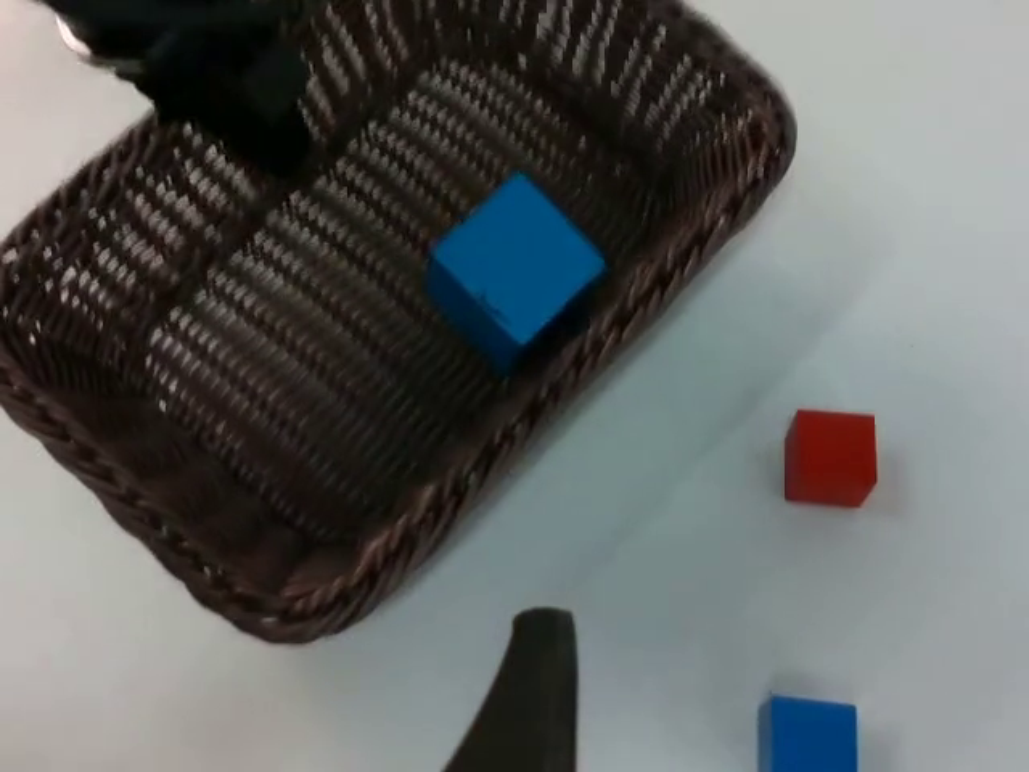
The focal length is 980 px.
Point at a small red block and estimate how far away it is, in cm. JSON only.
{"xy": [830, 446], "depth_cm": 37.8}
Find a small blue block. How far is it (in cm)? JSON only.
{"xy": [516, 264], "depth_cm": 37.7}
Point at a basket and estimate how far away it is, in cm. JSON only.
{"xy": [230, 353], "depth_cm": 42.6}
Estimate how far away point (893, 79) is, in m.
0.49
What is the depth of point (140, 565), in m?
0.40
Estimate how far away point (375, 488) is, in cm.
39.7
